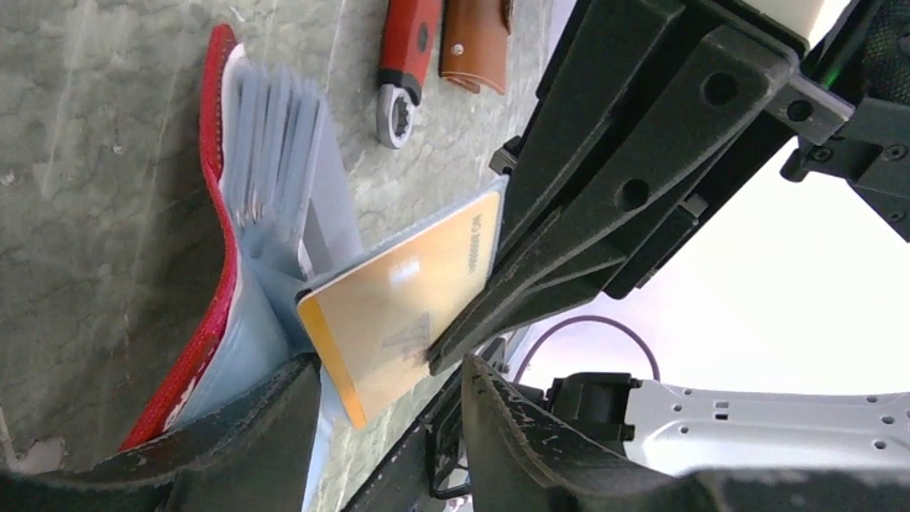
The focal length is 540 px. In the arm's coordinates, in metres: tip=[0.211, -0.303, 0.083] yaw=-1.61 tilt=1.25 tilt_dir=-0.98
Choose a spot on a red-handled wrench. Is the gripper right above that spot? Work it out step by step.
Red-handled wrench: pixel (409, 27)
Spot straight below the gripper: (371, 359)
Error right in the picture ≈ 0.130 m
Error up in the picture ≈ 0.110 m
Picture right, in the arm's axes = (cos(yaw), sin(yaw)) = (cos(-1.61), sin(-1.61)) = (-0.039, -0.999)
Picture up, in the arm's axes = (-sin(yaw), cos(yaw)) = (0.999, -0.039)
Move = error right * picture right + error up * picture up = 0.130 * (-0.039, -0.999) + 0.110 * (0.999, -0.039) = (0.105, -0.134) m
Goal = tip + move = (0.211, -0.303) + (0.105, -0.134) = (0.316, -0.437) m
Length of the move = sqrt(0.105^2 + (-0.134)^2) = 0.170 m
Lined up (within 0.02 m)? 0.170 >= 0.02, so no
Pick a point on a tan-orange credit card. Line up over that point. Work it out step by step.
Tan-orange credit card: pixel (377, 314)
Spot straight below the gripper: (371, 359)
Error right in the picture ≈ -0.009 m
Error up in the picture ≈ 0.017 m
Picture right, in the arm's axes = (cos(yaw), sin(yaw)) = (cos(-1.61), sin(-1.61)) = (-0.039, -0.999)
Picture up, in the arm's axes = (-sin(yaw), cos(yaw)) = (0.999, -0.039)
Move = error right * picture right + error up * picture up = -0.009 * (-0.039, -0.999) + 0.017 * (0.999, -0.039) = (0.017, 0.008) m
Goal = tip + move = (0.211, -0.303) + (0.017, 0.008) = (0.228, -0.295) m
Length of the move = sqrt(0.017^2 + 0.008^2) = 0.019 m
Lined up already (within 0.02 m)? 0.019 < 0.02, so yes
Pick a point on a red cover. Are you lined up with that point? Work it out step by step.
Red cover: pixel (202, 345)
Spot straight below the gripper: (371, 359)
Error right in the picture ≈ -0.047 m
Error up in the picture ≈ 0.018 m
Picture right, in the arm's axes = (cos(yaw), sin(yaw)) = (cos(-1.61), sin(-1.61)) = (-0.039, -0.999)
Picture up, in the arm's axes = (-sin(yaw), cos(yaw)) = (0.999, -0.039)
Move = error right * picture right + error up * picture up = -0.047 * (-0.039, -0.999) + 0.018 * (0.999, -0.039) = (0.020, 0.046) m
Goal = tip + move = (0.211, -0.303) + (0.020, 0.046) = (0.231, -0.257) m
Length of the move = sqrt(0.020^2 + 0.046^2) = 0.050 m
Lined up (within 0.02 m)? 0.050 >= 0.02, so no
